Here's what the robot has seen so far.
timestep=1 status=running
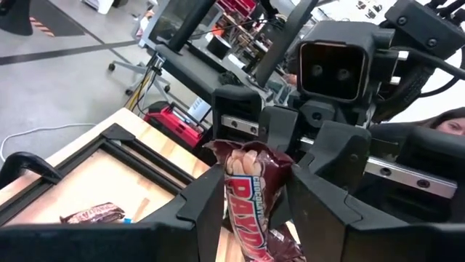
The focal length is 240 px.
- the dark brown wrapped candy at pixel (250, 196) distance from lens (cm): 10.0
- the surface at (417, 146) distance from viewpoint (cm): 13.6
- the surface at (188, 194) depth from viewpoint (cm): 7.4
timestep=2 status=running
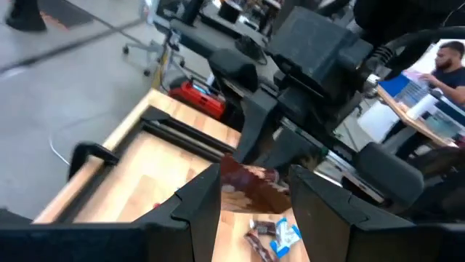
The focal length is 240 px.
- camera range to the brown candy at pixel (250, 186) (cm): 12.3
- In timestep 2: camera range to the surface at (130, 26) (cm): 286.3
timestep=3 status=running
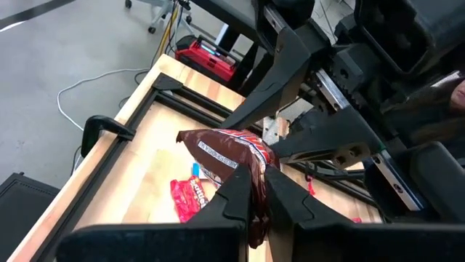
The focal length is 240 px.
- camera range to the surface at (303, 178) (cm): 62.9
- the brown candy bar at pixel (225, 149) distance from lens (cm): 12.0
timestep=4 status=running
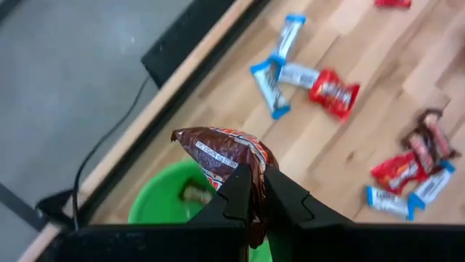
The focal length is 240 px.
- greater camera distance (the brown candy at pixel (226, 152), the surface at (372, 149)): surface at (372, 149)
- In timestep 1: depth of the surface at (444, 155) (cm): 12.9
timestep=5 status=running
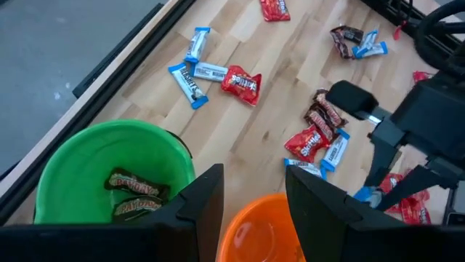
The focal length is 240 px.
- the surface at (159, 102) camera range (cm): 43.4
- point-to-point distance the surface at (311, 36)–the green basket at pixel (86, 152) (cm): 51.8
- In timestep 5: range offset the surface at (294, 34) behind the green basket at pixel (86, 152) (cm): 25.4
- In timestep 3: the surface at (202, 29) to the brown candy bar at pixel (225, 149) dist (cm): 259.7
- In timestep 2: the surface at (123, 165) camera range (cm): 47.0
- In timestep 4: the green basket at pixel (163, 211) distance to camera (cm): 32.2
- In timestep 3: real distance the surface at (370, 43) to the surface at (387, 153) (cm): 6.4
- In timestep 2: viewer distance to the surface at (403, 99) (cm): 208.7
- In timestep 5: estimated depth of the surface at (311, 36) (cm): 55.6
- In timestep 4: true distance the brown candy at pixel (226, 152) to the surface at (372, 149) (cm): 38.0
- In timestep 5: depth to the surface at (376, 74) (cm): 57.7
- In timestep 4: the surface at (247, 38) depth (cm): 39.2
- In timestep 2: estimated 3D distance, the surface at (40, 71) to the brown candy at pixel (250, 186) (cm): 213.2
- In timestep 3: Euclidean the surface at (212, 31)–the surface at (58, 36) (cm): 140.1
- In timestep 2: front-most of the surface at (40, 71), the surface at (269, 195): surface at (269, 195)
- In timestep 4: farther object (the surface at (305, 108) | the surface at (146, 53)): surface at (146, 53)
